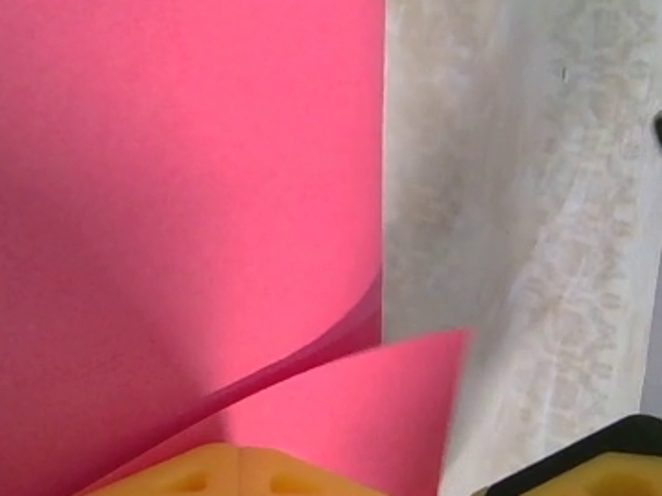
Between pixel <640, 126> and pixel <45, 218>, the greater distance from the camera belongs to pixel <640, 126>.
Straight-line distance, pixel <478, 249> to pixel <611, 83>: 0.138 m.
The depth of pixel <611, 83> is 0.285 m.
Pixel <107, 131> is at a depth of 0.075 m.
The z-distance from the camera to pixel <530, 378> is 0.249 m.
